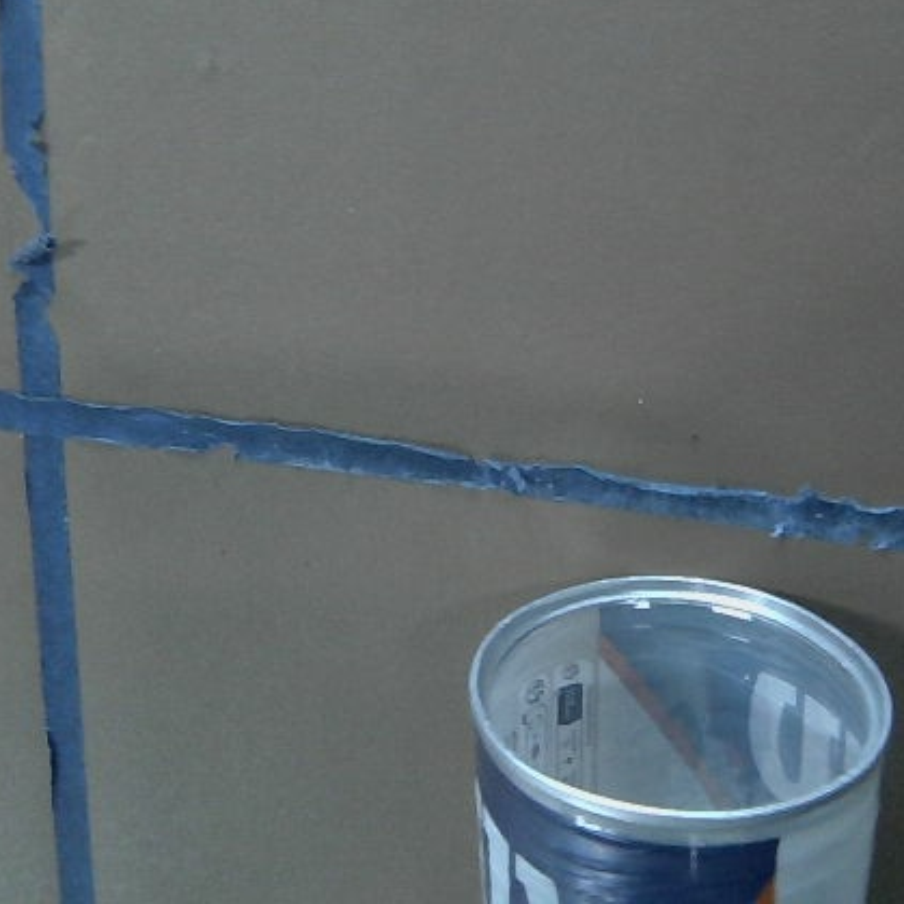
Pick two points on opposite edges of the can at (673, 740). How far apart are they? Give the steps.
Real size ~ 7.0 cm
Edge pixels: (477, 740), (885, 740)
Apparent size = 885 - 477 = 408 px
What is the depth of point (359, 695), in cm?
24.2
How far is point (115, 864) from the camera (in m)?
0.268
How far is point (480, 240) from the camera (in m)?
0.206
